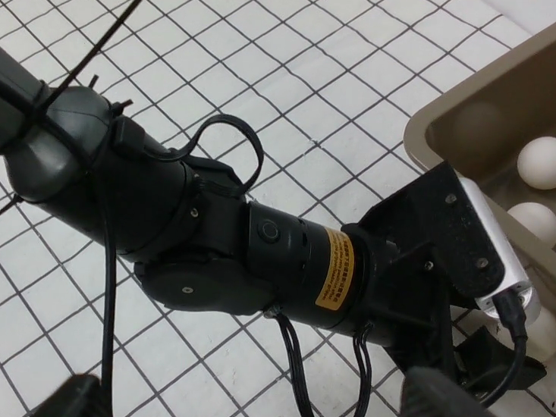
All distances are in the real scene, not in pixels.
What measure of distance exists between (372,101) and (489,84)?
142 mm

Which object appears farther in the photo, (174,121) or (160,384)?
(174,121)

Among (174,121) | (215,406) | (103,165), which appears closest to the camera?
(103,165)

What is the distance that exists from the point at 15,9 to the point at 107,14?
9.2cm

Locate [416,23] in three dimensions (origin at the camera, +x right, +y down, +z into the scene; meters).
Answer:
(0.122, -0.165, 0.638)

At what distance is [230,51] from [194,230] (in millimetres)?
364

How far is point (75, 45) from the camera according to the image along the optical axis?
2.047 ft

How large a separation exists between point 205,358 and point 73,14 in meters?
0.389

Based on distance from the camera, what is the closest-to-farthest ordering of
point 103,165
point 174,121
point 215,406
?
point 103,165, point 215,406, point 174,121

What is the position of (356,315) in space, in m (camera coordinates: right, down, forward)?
(0.037, 0.051, 0.331)

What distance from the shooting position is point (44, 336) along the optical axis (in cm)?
43.4

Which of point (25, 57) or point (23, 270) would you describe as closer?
point (23, 270)

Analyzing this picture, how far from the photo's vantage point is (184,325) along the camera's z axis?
0.437 m

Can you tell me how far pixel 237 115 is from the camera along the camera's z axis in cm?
57.4

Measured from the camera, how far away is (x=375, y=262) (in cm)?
33.0

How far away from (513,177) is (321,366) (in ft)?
0.670

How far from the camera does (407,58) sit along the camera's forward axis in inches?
24.05

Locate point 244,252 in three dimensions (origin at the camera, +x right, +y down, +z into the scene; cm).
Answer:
(-1.5, 1.9, 30.1)

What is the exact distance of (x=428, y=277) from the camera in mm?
344

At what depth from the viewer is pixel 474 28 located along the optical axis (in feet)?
2.073

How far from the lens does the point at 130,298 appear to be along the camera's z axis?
0.451 metres

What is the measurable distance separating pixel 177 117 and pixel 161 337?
0.213m

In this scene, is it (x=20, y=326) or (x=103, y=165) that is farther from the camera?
(x=20, y=326)
